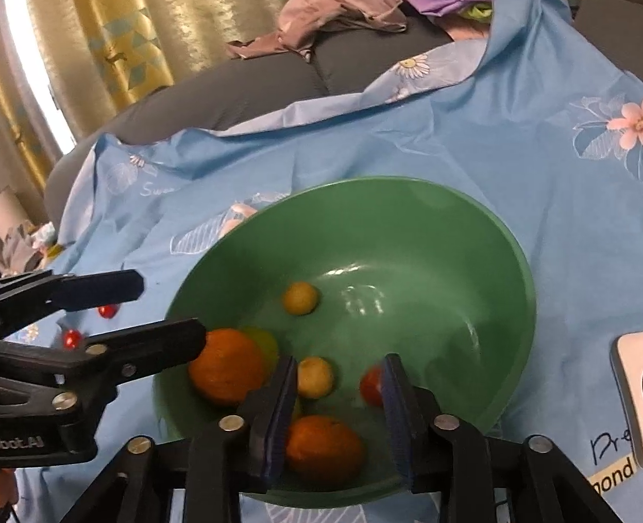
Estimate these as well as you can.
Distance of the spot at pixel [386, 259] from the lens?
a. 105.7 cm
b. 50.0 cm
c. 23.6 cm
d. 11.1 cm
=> c
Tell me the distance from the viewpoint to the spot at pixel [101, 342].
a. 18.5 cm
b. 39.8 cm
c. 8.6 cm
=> c
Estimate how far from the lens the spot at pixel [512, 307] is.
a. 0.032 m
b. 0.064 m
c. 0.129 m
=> c
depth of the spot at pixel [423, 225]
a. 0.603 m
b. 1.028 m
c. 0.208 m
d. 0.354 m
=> c
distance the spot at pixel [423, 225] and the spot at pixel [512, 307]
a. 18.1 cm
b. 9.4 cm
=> b
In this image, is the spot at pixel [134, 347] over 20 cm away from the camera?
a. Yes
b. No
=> b
